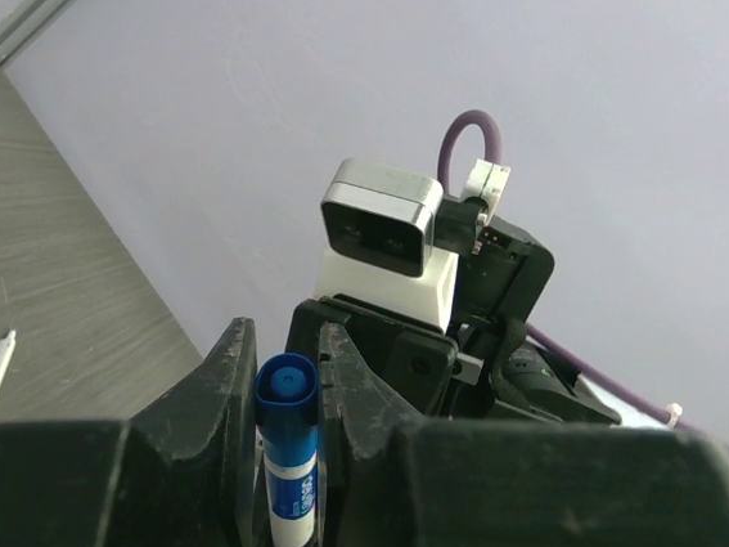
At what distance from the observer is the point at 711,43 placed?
24.91 inches

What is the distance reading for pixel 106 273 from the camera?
0.600 meters

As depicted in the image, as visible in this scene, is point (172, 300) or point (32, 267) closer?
point (32, 267)

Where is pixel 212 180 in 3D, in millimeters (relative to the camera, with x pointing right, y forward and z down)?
(-192, 682, -117)

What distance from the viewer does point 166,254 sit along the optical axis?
0.697 m

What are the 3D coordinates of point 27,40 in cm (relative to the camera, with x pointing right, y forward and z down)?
(-43.9, 66.9, -30.5)

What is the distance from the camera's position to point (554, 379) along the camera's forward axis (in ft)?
1.062

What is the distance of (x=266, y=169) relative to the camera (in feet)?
2.222

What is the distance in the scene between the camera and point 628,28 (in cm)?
63.5

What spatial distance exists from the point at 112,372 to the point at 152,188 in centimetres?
27.2

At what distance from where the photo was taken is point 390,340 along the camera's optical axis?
220 mm

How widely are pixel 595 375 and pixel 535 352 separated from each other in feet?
0.177

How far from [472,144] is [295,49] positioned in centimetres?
23.8

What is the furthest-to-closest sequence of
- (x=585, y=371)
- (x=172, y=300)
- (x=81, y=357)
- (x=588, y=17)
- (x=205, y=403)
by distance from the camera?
(x=172, y=300)
(x=588, y=17)
(x=81, y=357)
(x=585, y=371)
(x=205, y=403)

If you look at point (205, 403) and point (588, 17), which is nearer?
point (205, 403)

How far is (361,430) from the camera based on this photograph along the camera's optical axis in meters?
0.077

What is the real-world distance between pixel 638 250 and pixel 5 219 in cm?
67.5

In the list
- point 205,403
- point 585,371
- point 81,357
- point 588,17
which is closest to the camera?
point 205,403

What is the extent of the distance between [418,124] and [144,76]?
13.66 inches

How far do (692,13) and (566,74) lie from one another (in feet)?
0.441

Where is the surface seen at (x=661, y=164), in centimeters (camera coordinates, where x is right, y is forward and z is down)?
(32.3, 65.3, -12.0)

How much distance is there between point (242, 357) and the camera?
11.0cm
